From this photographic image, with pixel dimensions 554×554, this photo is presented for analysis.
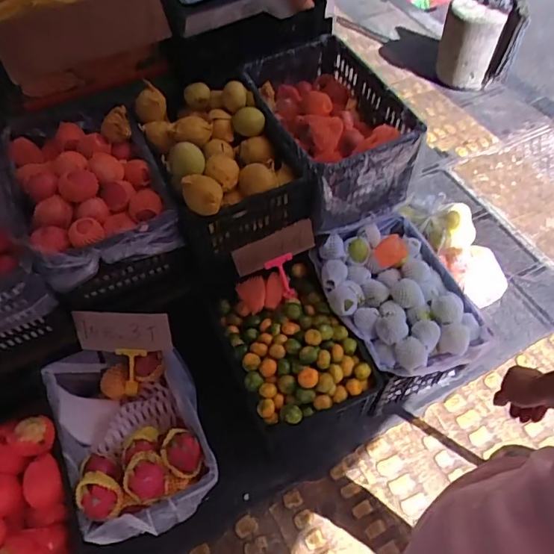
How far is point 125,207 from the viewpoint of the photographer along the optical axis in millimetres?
1249

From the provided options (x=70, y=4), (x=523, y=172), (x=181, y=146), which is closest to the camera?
(x=181, y=146)

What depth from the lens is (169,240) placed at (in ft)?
4.029

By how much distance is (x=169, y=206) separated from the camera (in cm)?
120.5

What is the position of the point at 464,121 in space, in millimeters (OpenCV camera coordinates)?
(885, -734, 2338)

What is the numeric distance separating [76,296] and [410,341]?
0.883m

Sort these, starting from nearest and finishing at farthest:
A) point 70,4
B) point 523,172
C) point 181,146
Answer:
1. point 181,146
2. point 70,4
3. point 523,172

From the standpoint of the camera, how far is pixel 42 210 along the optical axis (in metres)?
1.200

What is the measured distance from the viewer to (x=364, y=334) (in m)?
1.361

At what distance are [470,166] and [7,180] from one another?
1.807 metres

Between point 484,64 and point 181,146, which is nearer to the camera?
point 181,146

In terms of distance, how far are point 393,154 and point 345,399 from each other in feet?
2.201

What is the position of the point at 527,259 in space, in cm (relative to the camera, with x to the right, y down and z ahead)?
(95.4, -6.7, 189.0)

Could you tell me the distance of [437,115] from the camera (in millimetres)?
2394

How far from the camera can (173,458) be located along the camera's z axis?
4.039 ft

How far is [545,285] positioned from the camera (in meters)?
1.815

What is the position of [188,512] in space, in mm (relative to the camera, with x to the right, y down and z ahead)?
(-214, 570, 1200)

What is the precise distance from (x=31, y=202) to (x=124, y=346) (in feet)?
1.454

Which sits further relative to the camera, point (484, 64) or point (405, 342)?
point (484, 64)

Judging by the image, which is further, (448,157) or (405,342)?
(448,157)

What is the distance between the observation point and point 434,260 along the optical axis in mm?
1555

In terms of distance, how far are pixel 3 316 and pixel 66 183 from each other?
1.158 feet

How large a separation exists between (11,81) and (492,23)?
77.22 inches
